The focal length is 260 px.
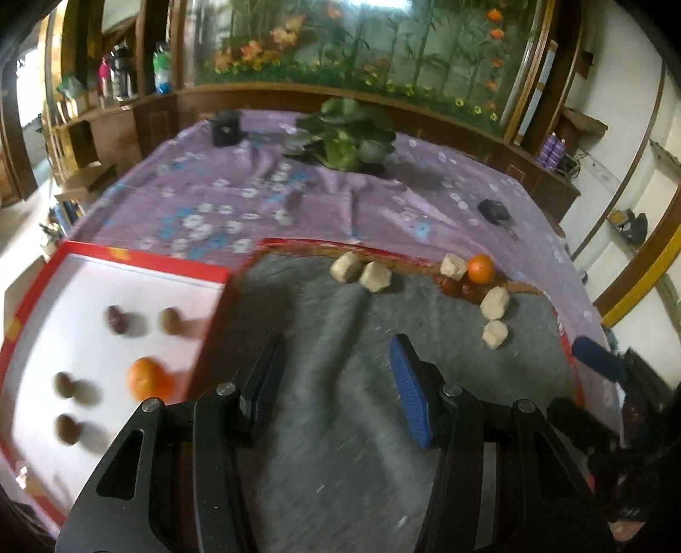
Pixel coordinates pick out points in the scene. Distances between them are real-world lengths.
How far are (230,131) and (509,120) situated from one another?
1.43 metres

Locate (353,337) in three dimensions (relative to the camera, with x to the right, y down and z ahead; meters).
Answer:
(0.014, 0.048, 0.210)

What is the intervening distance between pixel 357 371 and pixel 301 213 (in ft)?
0.66

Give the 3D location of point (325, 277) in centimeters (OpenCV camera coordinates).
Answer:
(-1.1, 0.0, 24.4)

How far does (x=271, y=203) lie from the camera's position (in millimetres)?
313

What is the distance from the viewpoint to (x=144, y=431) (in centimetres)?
5.0

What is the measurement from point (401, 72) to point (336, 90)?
1.129 ft

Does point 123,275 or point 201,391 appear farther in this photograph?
point 123,275

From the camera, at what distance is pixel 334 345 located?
20.2 centimetres

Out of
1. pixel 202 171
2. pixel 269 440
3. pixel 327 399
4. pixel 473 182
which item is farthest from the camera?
pixel 473 182

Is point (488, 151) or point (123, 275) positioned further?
point (488, 151)

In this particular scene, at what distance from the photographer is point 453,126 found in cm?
108.3

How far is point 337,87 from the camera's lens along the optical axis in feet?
3.33

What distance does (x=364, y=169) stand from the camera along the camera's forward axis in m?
0.41

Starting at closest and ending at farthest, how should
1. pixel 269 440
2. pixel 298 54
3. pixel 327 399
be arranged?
1. pixel 269 440
2. pixel 327 399
3. pixel 298 54

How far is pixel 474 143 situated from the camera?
1.14m

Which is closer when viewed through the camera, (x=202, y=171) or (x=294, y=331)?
(x=294, y=331)

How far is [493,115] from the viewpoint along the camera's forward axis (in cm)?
103.1

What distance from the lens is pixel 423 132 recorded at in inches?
44.65

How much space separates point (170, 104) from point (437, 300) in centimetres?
152.4

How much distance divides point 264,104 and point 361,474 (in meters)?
1.37

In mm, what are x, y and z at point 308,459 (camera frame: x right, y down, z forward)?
(-19, 119, 141)

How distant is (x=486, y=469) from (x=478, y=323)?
14.9 centimetres
